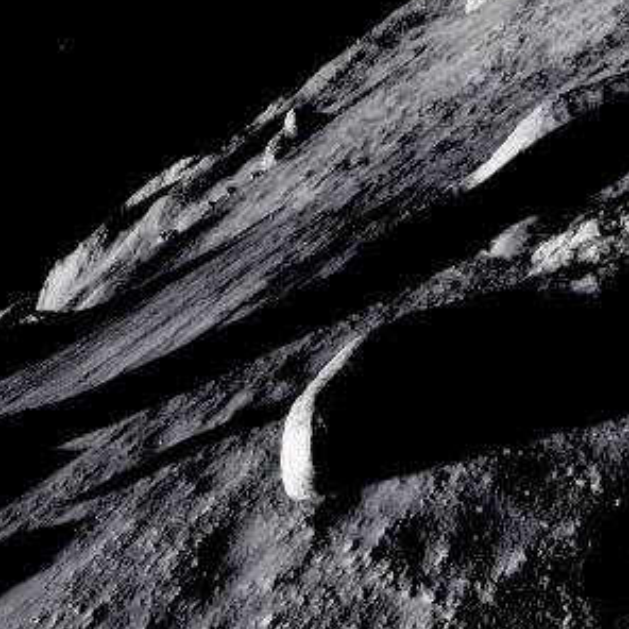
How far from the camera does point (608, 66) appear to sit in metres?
21.2

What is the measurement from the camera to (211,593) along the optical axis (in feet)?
13.8

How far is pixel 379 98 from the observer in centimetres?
8332

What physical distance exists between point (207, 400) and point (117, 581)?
4187 millimetres

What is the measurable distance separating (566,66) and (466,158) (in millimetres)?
9905

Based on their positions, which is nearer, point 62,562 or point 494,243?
point 62,562

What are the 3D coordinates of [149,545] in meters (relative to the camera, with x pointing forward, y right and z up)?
(5.42, -1.41, -1.96)

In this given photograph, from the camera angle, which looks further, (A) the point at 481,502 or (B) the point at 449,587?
(A) the point at 481,502

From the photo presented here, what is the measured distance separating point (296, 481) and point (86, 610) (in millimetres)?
1947

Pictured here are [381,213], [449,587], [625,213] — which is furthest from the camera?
[381,213]

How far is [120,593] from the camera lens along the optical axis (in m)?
4.82

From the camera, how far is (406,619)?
10.3 feet

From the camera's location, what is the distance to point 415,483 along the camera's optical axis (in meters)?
4.33

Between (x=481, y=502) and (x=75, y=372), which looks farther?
(x=75, y=372)

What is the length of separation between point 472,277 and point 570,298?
3.30m

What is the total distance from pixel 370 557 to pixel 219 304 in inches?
601

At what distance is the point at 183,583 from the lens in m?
4.50

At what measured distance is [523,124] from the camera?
36.7 ft

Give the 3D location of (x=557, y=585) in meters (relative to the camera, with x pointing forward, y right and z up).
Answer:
(2.94, 1.02, -1.17)

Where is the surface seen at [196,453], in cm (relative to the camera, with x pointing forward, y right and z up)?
(716, -131, -153)

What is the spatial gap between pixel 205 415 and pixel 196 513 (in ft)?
9.62

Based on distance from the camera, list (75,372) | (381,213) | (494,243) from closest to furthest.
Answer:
(494,243) < (381,213) < (75,372)

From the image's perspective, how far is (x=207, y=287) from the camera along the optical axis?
25269mm
